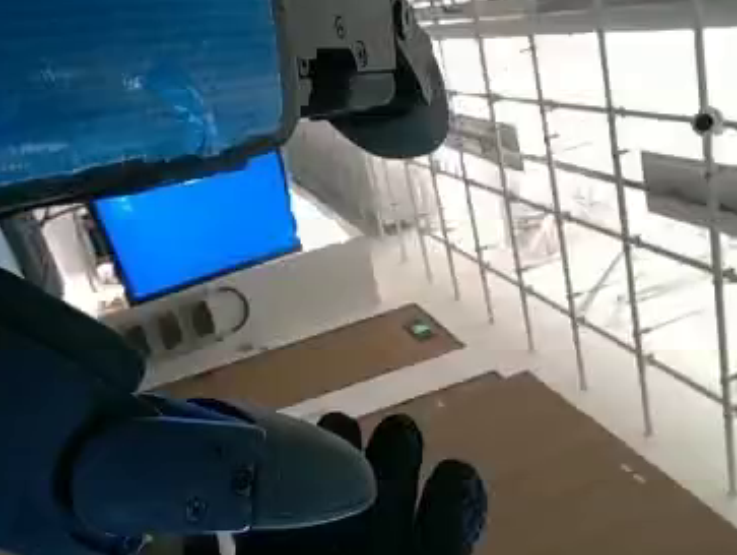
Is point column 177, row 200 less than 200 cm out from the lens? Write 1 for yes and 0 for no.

1

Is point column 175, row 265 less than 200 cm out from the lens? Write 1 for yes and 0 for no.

1

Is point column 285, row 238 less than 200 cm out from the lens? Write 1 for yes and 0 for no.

1

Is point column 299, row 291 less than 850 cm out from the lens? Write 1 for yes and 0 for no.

1

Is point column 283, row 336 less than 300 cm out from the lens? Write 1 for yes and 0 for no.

0

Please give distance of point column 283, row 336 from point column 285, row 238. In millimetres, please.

My estimate is 3348 mm.

